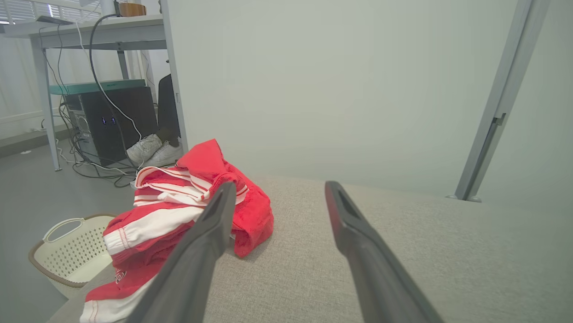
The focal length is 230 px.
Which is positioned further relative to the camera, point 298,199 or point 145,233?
point 298,199

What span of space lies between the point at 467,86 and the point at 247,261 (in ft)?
2.328

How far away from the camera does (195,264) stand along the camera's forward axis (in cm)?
6.7

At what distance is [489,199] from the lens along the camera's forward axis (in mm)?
676

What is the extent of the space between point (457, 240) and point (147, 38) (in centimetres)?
118.8

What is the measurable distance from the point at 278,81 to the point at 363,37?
0.270 metres

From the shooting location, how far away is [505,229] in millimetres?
329

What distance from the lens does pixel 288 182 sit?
47.7 cm

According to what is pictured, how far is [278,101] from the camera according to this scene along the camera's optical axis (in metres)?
0.738

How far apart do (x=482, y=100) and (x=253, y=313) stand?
0.758 meters

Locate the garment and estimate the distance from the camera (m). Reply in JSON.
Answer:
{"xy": [255, 217], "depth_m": 0.264}

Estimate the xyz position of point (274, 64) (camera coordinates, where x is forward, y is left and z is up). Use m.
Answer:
(0.704, 0.038, 0.297)

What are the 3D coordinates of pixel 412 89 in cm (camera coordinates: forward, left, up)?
(63.8, -35.4, 20.1)

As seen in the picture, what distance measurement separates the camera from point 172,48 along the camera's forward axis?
0.752 metres

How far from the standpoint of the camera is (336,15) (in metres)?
0.624

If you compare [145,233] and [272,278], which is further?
[272,278]

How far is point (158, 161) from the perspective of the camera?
1369 mm

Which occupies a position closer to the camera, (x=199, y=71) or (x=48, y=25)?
(x=199, y=71)
